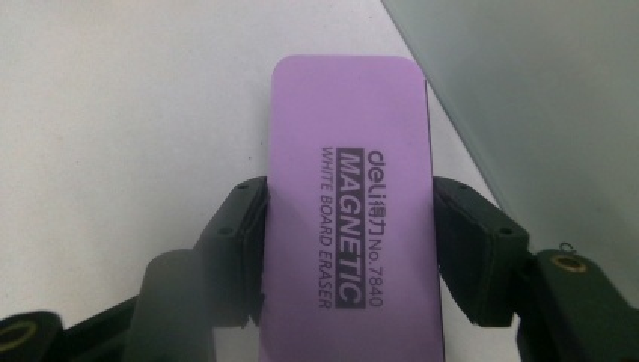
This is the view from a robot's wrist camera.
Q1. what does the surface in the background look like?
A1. it's a plain, pale whitish surface, with a smooth grey-green area off to the right.

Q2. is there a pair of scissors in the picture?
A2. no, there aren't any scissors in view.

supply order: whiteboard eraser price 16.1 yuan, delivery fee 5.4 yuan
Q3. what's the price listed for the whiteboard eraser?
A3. the whiteboard eraser is listed at 16.1 yuan.

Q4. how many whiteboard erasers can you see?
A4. just one

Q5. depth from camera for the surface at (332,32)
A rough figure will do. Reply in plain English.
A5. It's 14 centimeters away.

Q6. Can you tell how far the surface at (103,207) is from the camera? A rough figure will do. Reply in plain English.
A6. Approximately 12 centimeters.

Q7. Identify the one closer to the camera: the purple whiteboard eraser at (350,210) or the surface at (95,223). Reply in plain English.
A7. The purple whiteboard eraser at (350,210), I think.

